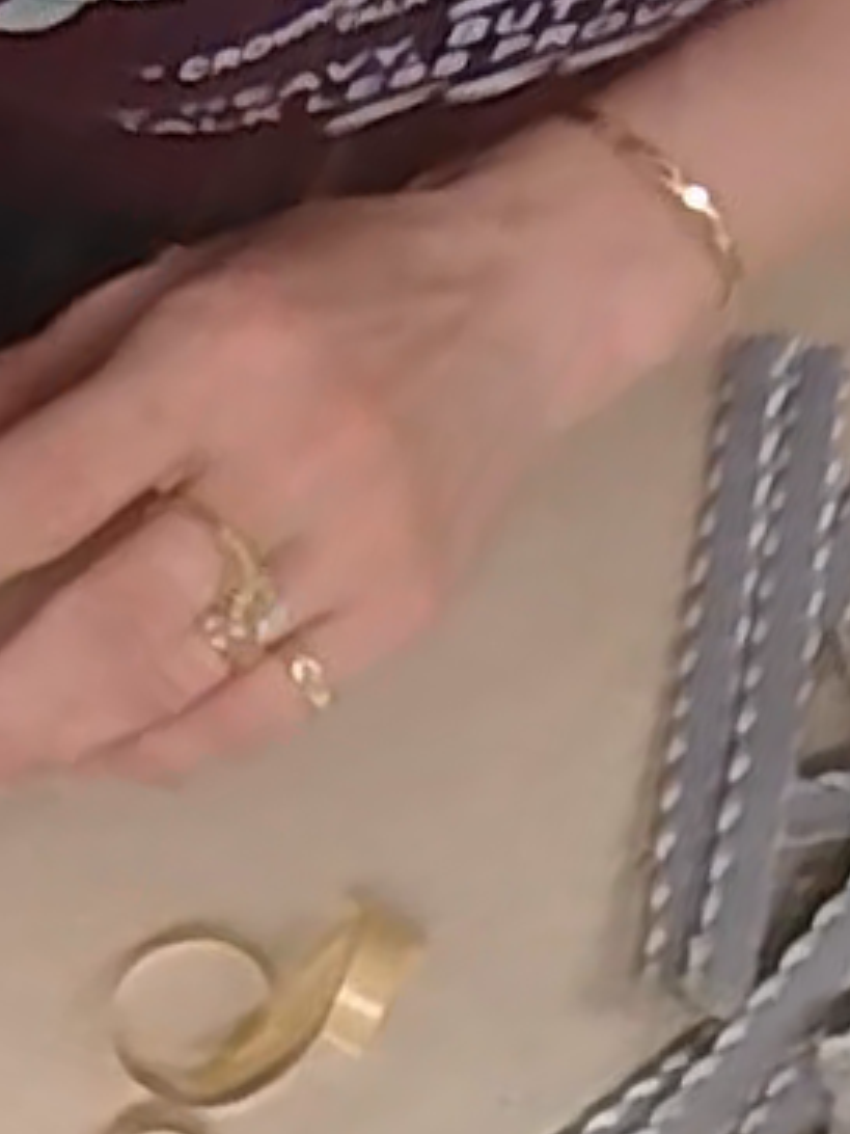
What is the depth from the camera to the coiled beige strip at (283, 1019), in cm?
38.6
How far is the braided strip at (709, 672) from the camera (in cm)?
41.1
